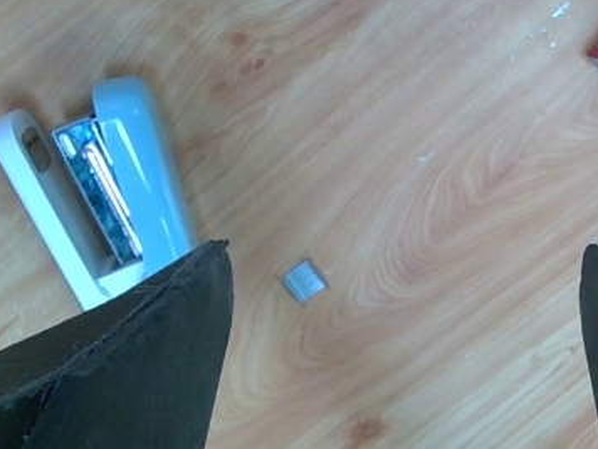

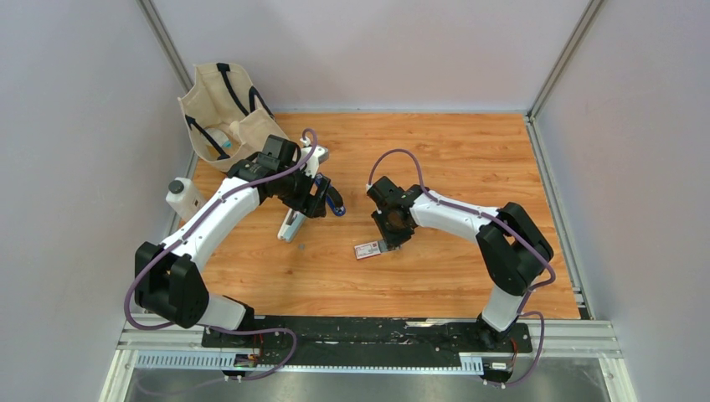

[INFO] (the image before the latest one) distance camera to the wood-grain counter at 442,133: 11.2 in.
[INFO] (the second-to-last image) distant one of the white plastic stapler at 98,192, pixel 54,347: The white plastic stapler at 98,192.
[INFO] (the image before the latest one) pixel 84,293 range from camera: 10.5 in.
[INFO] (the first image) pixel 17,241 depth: 11.3 in.
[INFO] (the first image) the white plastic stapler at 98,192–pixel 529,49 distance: 6.7 in.
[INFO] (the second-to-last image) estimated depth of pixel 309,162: 11.2 in.
